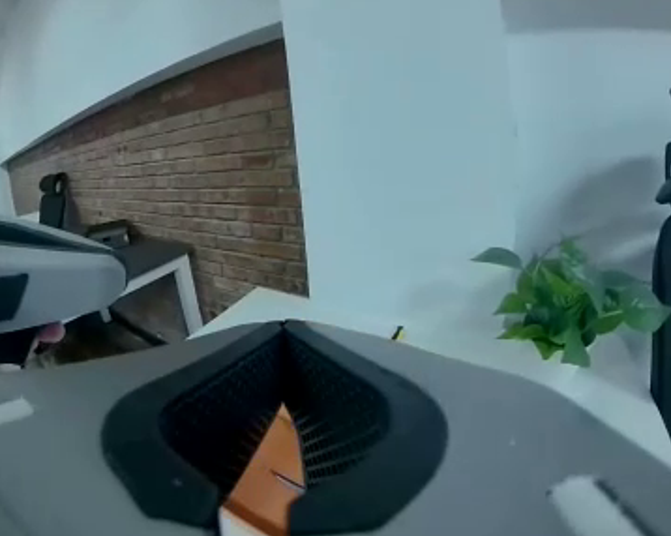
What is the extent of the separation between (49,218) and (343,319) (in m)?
2.32

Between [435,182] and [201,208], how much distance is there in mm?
876

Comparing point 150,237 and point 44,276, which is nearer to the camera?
point 44,276

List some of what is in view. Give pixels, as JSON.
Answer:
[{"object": "container", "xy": [265, 460]}]

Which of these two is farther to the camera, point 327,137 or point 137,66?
point 137,66

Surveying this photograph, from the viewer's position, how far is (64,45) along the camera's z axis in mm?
764

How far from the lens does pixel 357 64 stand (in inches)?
16.82

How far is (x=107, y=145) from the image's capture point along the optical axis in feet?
3.64

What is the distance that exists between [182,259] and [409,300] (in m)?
0.93

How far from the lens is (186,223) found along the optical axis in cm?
107.5

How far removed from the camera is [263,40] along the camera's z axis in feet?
1.87

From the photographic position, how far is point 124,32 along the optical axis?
24.17 inches

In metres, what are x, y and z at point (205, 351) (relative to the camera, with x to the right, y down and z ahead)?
(-0.039, 0.028, 0.085)

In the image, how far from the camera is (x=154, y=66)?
2.086 feet

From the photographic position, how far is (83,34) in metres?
0.69

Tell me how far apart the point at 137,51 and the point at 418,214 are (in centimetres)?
104.7

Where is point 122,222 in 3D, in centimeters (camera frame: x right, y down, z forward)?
(-105.8, -17.5, 117.1)

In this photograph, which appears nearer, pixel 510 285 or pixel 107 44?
pixel 510 285
